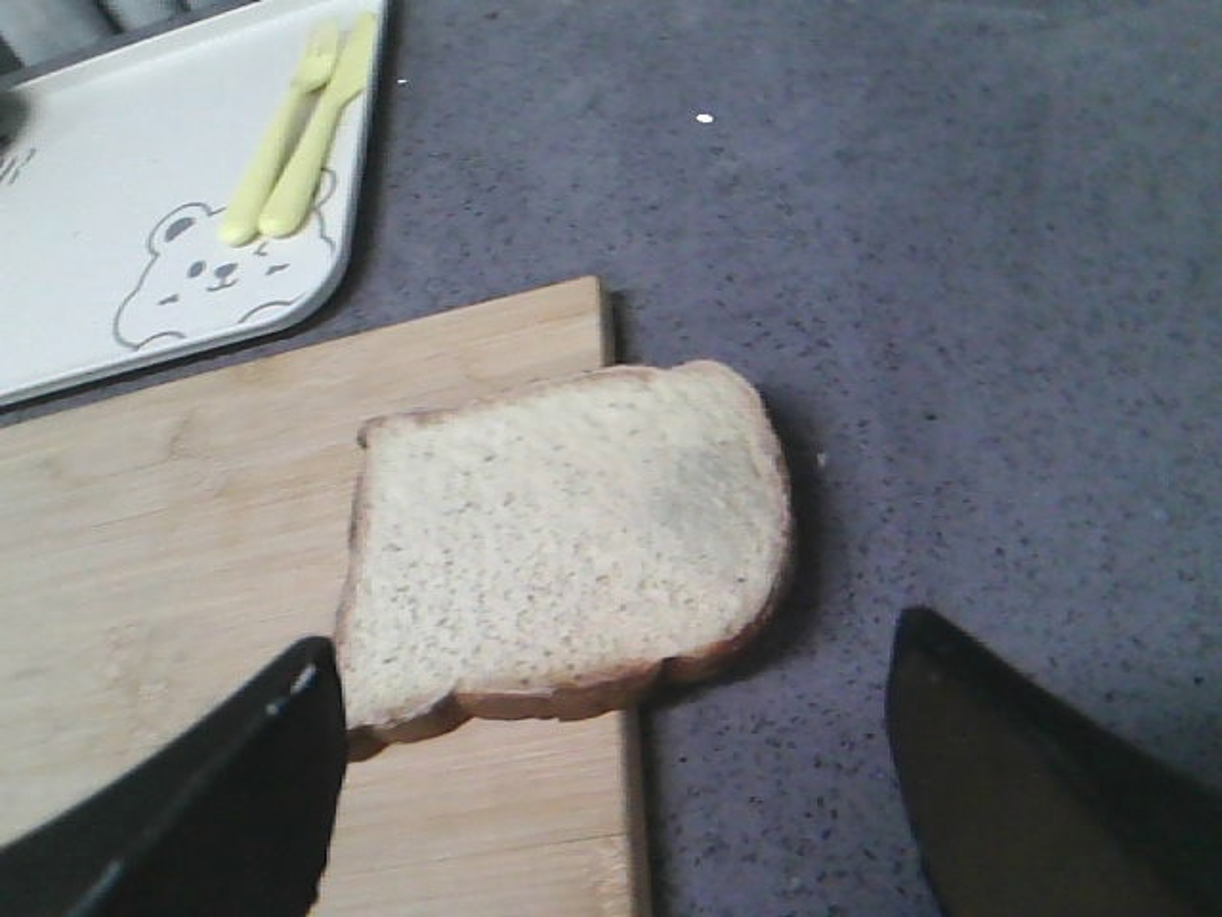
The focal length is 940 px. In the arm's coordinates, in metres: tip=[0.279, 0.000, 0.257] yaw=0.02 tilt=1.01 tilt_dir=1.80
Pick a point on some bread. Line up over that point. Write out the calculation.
Bread: pixel (569, 543)
Going straight down, the gripper lands at: (823, 898)
Offset right in the picture ≈ -0.054 m
Offset up in the picture ≈ 0.090 m
Picture right, in the arm's axes = (cos(yaw), sin(yaw)) = (cos(0.02), sin(0.02)) = (1.000, 0.020)
Picture up, in the arm's axes = (-sin(yaw), cos(yaw)) = (-0.020, 1.000)
Move = offset right × picture right + offset up × picture up = -0.054 × (1.000, 0.020) + 0.090 × (-0.020, 1.000) = (-0.056, 0.089) m
Goal = tip + move = (0.279, 0.000) + (-0.056, 0.089) = (0.223, 0.089) m
Length of the move = √((-0.056)² + 0.089²) = 0.105 m
Already lined up (within 0.02 m)? 0.105 ≥ 0.02, so no
